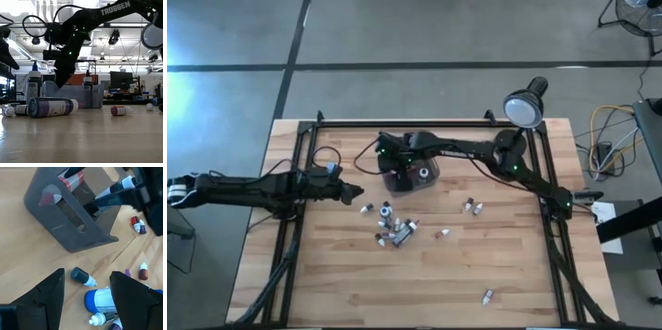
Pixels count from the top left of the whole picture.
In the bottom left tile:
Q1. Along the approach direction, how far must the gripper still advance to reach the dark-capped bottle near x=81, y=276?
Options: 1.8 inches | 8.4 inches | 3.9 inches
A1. 3.9 inches

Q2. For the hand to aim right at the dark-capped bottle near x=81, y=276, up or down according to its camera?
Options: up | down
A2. down

